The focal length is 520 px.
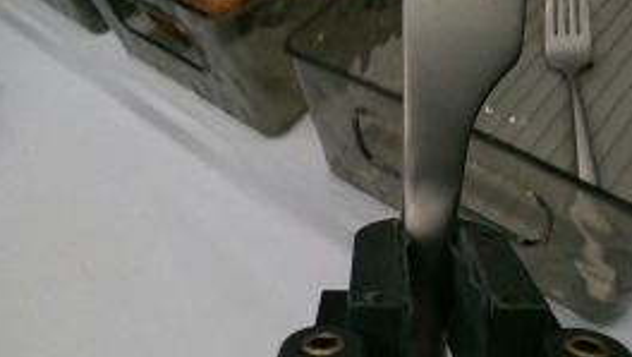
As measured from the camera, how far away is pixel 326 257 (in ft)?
0.761

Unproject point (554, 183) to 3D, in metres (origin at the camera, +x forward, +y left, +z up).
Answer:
(0.146, -0.070, -0.001)

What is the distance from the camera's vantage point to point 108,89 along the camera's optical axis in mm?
348

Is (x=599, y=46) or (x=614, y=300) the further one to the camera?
(x=599, y=46)

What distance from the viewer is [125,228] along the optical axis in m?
0.272

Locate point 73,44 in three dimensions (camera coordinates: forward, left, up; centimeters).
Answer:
(39.0, 16.7, 9.2)

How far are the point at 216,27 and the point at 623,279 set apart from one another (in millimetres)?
186

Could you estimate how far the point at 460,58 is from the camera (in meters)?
0.084

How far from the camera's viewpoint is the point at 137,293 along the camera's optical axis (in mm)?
246

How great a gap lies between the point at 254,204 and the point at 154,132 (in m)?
0.089

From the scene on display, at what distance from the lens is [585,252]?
0.525ft

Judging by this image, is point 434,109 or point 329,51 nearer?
point 434,109

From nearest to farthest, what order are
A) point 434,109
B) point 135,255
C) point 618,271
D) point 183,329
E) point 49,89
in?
point 434,109 < point 618,271 < point 183,329 < point 135,255 < point 49,89

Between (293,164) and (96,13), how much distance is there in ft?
0.662

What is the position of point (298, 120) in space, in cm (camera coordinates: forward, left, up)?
(29.0, 0.9, 3.1)

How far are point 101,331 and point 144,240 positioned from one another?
0.048 m

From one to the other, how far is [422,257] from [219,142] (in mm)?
216

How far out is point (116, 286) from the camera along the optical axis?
251 mm

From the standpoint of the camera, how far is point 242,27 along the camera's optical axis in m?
0.235

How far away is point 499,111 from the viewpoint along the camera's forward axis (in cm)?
26.2

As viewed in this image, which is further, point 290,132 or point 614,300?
point 290,132

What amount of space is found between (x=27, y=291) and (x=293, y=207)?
135mm

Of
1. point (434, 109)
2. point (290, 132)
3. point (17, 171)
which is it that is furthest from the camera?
point (17, 171)
